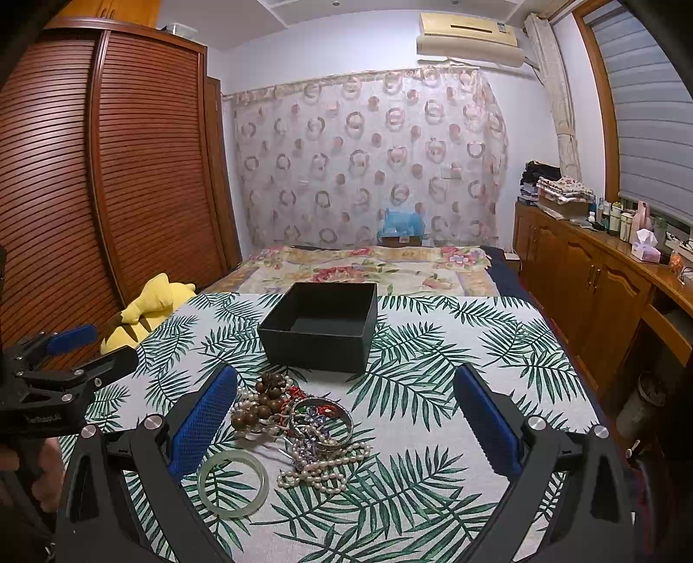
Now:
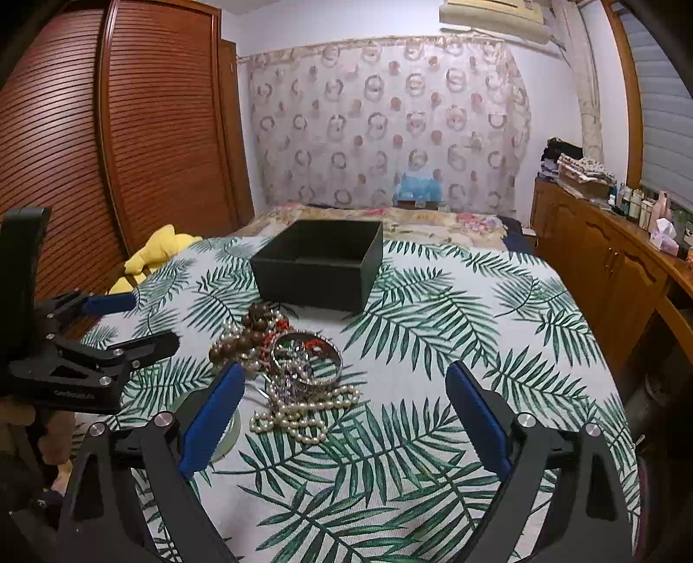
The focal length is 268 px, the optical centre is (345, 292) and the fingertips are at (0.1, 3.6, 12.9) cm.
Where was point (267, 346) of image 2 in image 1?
[284, 412]
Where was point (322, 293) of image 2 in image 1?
[327, 359]
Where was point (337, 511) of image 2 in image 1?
[362, 545]
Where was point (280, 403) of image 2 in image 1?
[304, 463]
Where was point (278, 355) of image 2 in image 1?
[297, 421]
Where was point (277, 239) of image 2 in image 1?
[279, 305]
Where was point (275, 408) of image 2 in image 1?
[299, 467]
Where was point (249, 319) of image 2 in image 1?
[263, 386]
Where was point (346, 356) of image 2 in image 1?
[354, 415]
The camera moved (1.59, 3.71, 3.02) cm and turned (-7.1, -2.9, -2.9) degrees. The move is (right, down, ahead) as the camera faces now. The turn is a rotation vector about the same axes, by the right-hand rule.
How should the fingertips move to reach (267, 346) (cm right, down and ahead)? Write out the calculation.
In image 1: (284, 412)
Lens distortion: too large to triangulate
Depth ~ 22.9 cm
Right of the camera ~ -6.9 cm
Down from the camera ~ 4.8 cm
From the fingertips = (right, down, depth) - fingertips = (-6.9, 4.8, 22.9) - (0.1, 3.6, 12.9) = (-7.0, 1.2, 10.0) cm
Between the fingers? no
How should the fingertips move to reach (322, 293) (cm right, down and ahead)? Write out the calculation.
In image 1: (327, 359)
Lens distortion: small
Corrected for the turn = (327, 359) rotated by (7.1, 2.9, 2.9) degrees = (338, 324)
Parallax in y = 324 - 293 = 31 px
Pixels from centre = 324 - 292 = 32 px
Depth = (focal length * move down - pixels from centre * move ahead) / parallax = (268 * 3.71 - 32 * 3.02) / 31 = (994.28 - 96.64) / 31 = 897.64 / 31 = 29.0 cm
Right of the camera = (x - centre x) * depth / focal length = (322 - 345) * 29.0 / 268 = -2.5 cm
Down from the camera = (y - centre y) * depth / focal length = (293 - 292) * 29.0 / 268 = 0.1 cm
From the fingertips = (right, down, depth) - fingertips = (-2.5, 0.1, 29.0) - (0.1, 3.6, 12.9) = (-2.6, -3.5, 16.1) cm
Between the fingers? no
